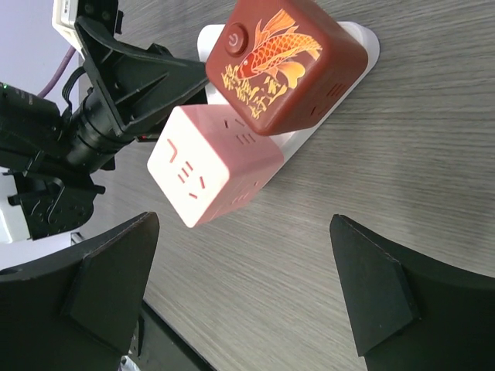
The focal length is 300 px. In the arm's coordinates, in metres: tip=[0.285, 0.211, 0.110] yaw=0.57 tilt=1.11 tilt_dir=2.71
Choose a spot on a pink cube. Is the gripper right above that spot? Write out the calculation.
Pink cube: pixel (209, 166)
Going straight down, the gripper lands at: (342, 210)
Error right in the picture ~ -0.033 m
Error up in the picture ~ 0.028 m
Picture right, in the arm's axes = (cos(yaw), sin(yaw)) = (cos(0.57), sin(0.57)) = (0.842, 0.540)
Picture up, in the arm's axes = (-sin(yaw), cos(yaw)) = (-0.540, 0.842)
Move = error right * picture right + error up * picture up = -0.033 * (0.842, 0.540) + 0.028 * (-0.540, 0.842) = (-0.043, 0.006) m
Goal = tip + move = (0.285, 0.211) + (-0.043, 0.006) = (0.242, 0.217) m
Distance to move = sqrt((-0.043)**2 + 0.006**2) = 0.043 m
Lined up (within 0.02 m)? 0.043 >= 0.02, so no
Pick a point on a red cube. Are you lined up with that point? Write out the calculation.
Red cube: pixel (286, 62)
Going straight down, the gripper lands at: (342, 210)
Error right in the picture ~ 0.024 m, ignoring height (the point only appears left of the landing spot because of the viewpoint)
Error up in the picture ~ 0.073 m
Picture right, in the arm's axes = (cos(yaw), sin(yaw)) = (cos(0.57), sin(0.57)) = (0.842, 0.540)
Picture up, in the arm's axes = (-sin(yaw), cos(yaw)) = (-0.540, 0.842)
Move = error right * picture right + error up * picture up = 0.024 * (0.842, 0.540) + 0.073 * (-0.540, 0.842) = (-0.019, 0.074) m
Goal = tip + move = (0.285, 0.211) + (-0.019, 0.074) = (0.266, 0.285) m
Distance to move = sqrt((-0.019)**2 + 0.074**2) = 0.076 m
Lined up (within 0.02 m)? 0.076 >= 0.02, so no
